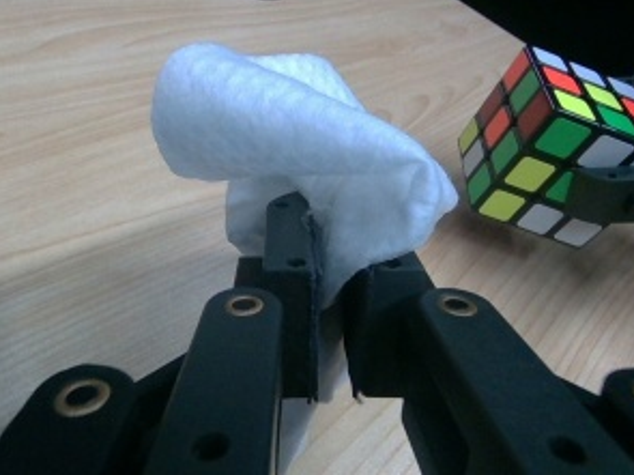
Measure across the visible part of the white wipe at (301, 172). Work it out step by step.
Actual size ≈ 6.0 cm
Opposite edges: (173, 56), (393, 255)
Apparent size = √((393 - 173)² + (255 - 56)²) = 297 px
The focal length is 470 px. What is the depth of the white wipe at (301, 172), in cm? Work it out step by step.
Distance from the camera = focal length × actual size / apparent size = 470 × 6.0 / 297 = 9.5 cm
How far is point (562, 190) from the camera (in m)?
0.187
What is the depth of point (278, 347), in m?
0.063
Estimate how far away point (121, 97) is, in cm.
23.4
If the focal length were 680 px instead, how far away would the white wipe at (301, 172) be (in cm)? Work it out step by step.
Distance from the camera = focal length × actual size / apparent size = 680 × 6.0 / 297 = 13.7 cm
